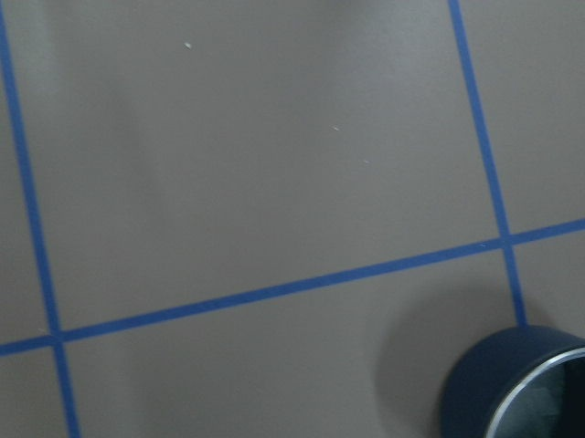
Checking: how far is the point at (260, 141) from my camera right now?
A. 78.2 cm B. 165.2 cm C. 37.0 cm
C
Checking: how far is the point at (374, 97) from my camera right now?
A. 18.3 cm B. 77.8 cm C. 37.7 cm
C
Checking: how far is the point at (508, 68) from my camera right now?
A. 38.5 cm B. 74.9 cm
A
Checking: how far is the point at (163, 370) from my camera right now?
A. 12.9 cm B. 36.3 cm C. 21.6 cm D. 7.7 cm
B
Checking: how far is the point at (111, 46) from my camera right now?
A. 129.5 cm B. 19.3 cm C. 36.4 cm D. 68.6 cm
C
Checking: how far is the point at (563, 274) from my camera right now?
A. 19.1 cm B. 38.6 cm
B
